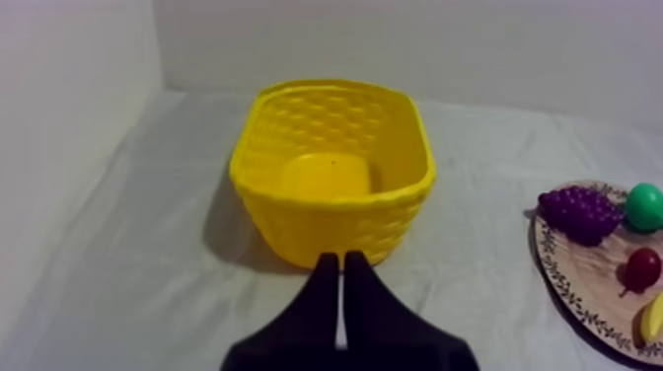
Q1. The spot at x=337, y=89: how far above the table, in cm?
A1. 10.2 cm

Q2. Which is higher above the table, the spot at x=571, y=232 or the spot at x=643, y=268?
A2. the spot at x=643, y=268

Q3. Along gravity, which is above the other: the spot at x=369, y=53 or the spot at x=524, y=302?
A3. the spot at x=369, y=53

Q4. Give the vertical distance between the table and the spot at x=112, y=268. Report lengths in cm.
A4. 0.0 cm

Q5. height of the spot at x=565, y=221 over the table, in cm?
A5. 2.7 cm

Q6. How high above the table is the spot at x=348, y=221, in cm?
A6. 8.8 cm

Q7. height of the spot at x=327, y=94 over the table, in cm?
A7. 9.3 cm

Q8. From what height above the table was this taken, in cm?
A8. 31.8 cm

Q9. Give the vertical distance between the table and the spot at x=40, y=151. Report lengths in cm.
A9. 10.7 cm

